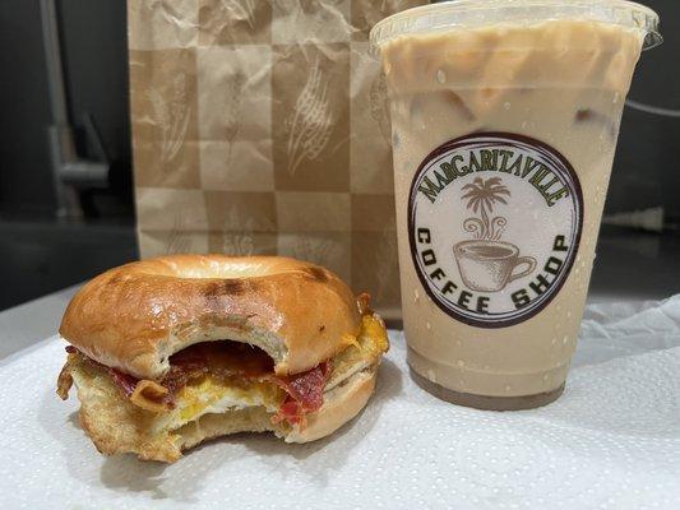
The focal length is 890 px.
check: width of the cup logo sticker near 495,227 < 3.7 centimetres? No
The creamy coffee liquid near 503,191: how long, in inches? I'd put the creamy coffee liquid near 503,191 at 5.2 inches.
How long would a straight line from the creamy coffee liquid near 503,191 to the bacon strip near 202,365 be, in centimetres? Roughly 12.3 centimetres in a straight line.
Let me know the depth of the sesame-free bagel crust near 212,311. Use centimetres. Depth: 30.5 centimetres.
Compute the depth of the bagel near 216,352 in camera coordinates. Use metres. 0.327 metres from the camera.
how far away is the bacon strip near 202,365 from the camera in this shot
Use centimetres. Roughly 31.8 centimetres.
